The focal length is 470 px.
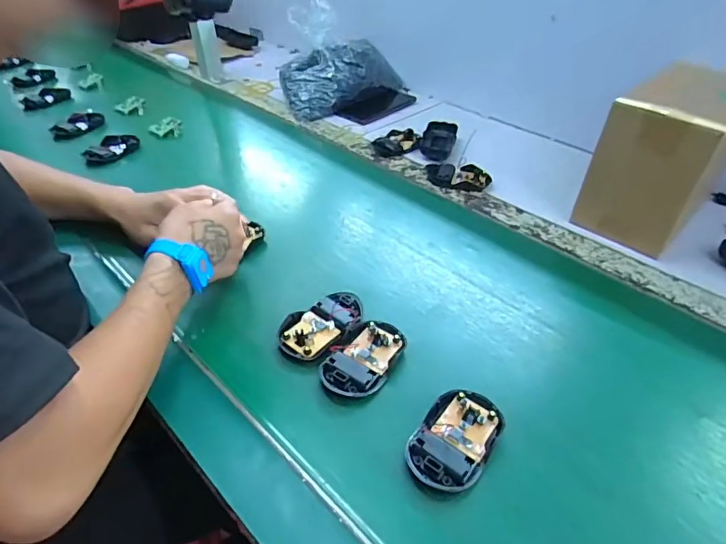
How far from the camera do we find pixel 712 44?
0.916 metres

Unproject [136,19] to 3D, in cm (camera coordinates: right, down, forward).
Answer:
(-60.1, -67.2, 125.5)

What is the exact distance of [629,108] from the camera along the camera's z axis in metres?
0.516

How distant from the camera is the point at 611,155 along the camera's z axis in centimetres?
55.9

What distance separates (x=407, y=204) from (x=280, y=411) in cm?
36.2

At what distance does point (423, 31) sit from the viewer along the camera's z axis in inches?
49.98

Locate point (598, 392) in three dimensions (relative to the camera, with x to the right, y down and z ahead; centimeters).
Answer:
(22.3, 11.4, 44.7)

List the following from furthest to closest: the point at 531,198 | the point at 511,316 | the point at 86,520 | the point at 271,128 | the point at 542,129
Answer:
the point at 542,129
the point at 271,128
the point at 531,198
the point at 86,520
the point at 511,316

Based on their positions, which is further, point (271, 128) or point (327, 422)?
point (271, 128)

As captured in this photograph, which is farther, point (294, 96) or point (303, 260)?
point (294, 96)

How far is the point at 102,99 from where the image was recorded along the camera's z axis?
0.999 meters

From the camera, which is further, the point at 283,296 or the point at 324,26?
the point at 324,26

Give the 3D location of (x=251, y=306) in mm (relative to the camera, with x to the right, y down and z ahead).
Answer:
(-122, 38, 519)

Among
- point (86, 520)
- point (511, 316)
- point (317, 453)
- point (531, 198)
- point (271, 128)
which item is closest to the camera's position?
point (317, 453)

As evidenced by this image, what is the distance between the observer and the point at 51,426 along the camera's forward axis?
31.1 centimetres

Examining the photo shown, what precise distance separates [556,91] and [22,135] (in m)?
1.079

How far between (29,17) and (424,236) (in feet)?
1.474

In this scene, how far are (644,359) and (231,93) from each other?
0.899m

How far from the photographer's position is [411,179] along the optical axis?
0.728 meters

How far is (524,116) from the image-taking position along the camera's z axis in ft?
3.762

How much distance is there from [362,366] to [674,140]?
0.410 metres

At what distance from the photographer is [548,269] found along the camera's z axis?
0.559m

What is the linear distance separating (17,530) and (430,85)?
4.247 ft
